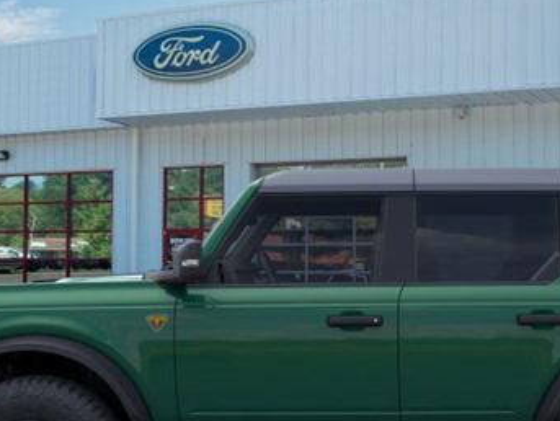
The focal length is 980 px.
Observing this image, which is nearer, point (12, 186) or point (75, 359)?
point (75, 359)

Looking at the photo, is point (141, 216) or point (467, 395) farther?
point (141, 216)

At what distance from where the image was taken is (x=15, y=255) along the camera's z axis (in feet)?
80.3

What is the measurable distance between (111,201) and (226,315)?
59.6 feet

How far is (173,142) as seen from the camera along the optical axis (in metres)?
22.0

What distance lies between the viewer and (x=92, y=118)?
22659 mm

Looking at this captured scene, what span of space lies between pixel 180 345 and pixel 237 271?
18.5 inches

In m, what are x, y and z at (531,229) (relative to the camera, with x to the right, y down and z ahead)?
(1.29, 0.09, 5.00)

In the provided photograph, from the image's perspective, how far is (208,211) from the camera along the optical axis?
70.6 feet

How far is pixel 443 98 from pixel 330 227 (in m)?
13.1

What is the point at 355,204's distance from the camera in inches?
200

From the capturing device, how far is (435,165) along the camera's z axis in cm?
1870

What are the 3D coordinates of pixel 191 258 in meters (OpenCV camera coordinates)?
(-0.43, 0.24, 4.91)

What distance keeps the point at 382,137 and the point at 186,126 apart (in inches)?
180

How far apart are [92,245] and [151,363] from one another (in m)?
18.4

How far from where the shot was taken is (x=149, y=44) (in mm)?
20490

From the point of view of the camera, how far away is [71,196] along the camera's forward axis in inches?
923

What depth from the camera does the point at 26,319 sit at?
503 centimetres

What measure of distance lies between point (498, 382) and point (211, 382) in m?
1.43

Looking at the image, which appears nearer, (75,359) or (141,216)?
(75,359)

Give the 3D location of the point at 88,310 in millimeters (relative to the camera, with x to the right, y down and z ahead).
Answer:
(-958, 507, 5019)
